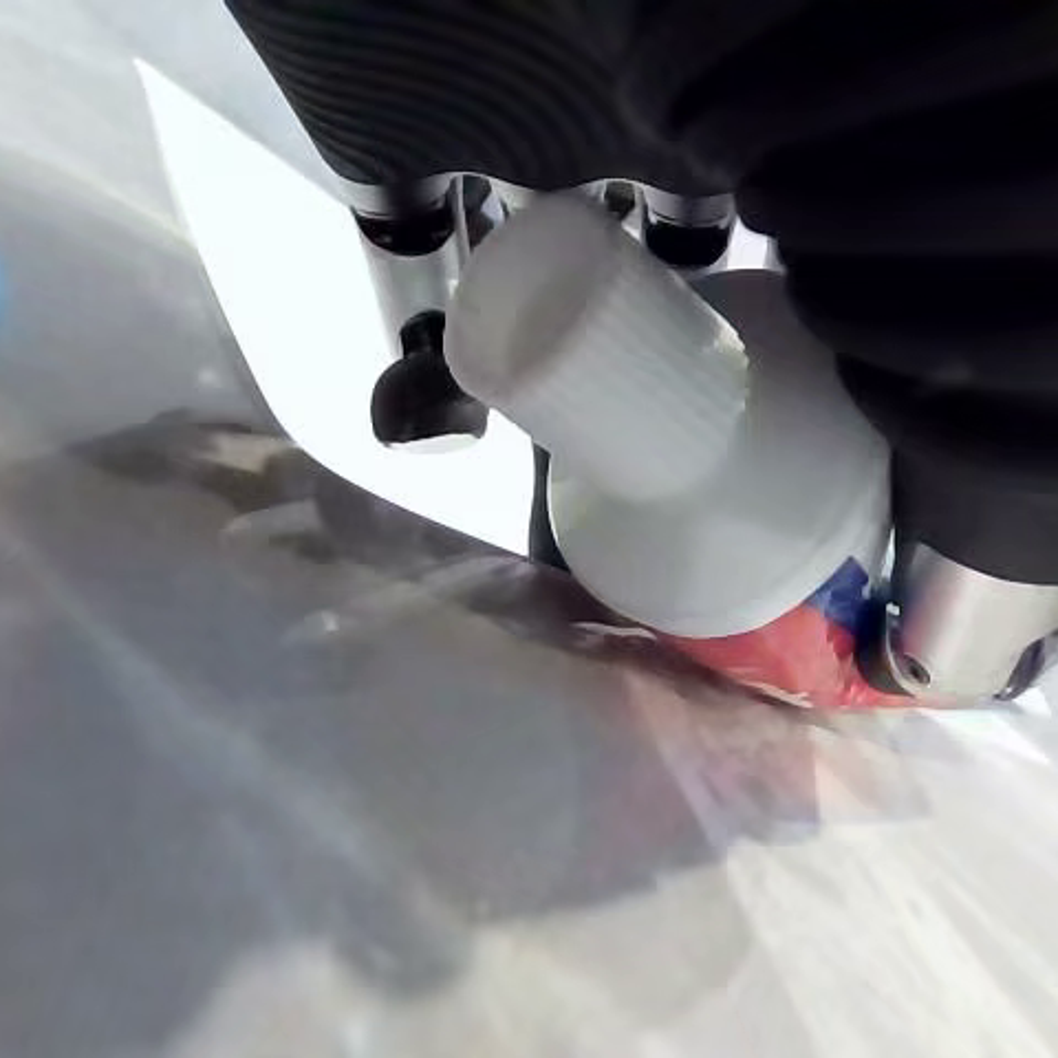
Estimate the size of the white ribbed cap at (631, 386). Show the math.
Actual size ≈ 2.5 cm
Opposite edges: (478, 249), (718, 463)
Apparent size = √((718 − 478)² + (463 − 249)²) = 322 px
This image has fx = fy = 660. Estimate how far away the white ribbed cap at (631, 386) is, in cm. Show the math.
Depth = focal length × actual size ÷ apparent size = 660 × 2.5 ÷ 322 = 5.1 cm
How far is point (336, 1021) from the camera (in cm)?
7.7
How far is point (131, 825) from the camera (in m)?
0.091
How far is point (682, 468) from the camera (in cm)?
5.4
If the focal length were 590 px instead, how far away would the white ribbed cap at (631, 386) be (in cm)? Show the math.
Depth = focal length × actual size ÷ apparent size = 590 × 2.5 ÷ 322 = 4.6 cm
